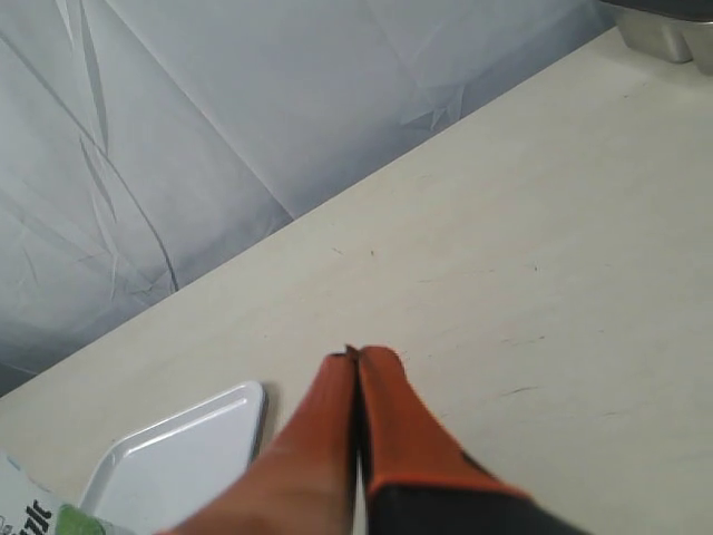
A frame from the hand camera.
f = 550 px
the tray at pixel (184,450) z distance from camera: 17.5 inches
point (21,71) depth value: 24.3 inches
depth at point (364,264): 20.4 inches
